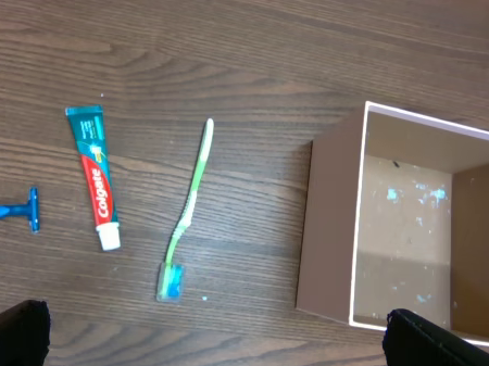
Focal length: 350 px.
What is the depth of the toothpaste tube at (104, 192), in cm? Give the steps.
Real size ≈ 14.5 cm
Edge pixels: (82, 106), (119, 247)
Size in pixels = √((119 − 82)² + (247 − 106)²) = 146 px
Depth = focal length × real size / size in pixels = 350 × 14.5 / 146 = 34.8 cm
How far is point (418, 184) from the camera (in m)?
0.414
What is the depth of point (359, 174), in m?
0.288
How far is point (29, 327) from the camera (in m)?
0.086
